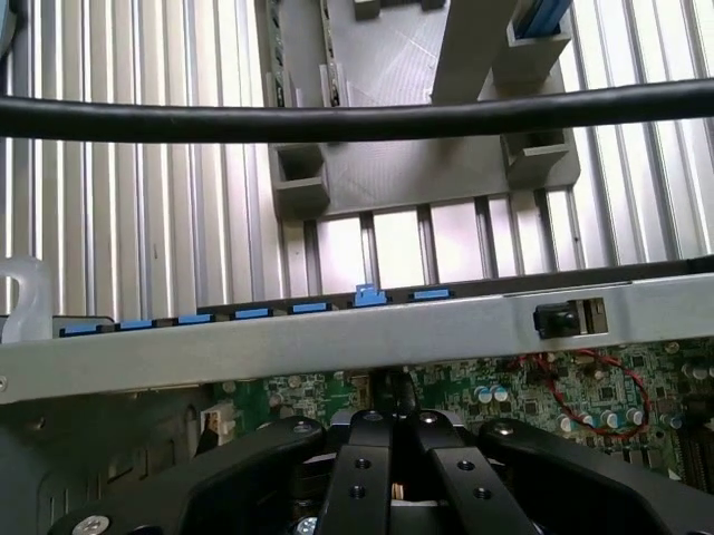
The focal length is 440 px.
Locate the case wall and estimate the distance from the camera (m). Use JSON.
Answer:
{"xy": [335, 339], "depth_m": 0.122}

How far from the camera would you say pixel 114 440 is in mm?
185

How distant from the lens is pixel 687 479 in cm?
25.0

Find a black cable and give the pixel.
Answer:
(335, 117)

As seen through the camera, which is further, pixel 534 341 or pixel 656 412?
pixel 656 412

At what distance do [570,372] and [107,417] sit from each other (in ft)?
0.807

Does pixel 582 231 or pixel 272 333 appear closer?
pixel 272 333

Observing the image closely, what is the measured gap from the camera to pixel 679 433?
25.2cm

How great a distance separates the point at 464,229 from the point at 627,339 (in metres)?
0.184

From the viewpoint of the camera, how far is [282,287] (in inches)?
11.69

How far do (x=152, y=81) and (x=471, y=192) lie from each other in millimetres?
245

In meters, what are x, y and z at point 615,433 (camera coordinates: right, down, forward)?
(0.152, 0.094, 0.254)

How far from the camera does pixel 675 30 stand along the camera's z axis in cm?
30.4

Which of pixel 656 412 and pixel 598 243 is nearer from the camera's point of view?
pixel 656 412

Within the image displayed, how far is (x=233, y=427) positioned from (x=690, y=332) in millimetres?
236

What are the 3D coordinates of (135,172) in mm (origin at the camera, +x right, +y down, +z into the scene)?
(-158, -72, 313)

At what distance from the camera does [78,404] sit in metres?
0.164

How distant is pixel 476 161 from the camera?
0.974ft

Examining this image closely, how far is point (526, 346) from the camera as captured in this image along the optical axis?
12.0 cm

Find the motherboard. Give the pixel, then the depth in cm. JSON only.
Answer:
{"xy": [557, 391], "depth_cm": 26.0}
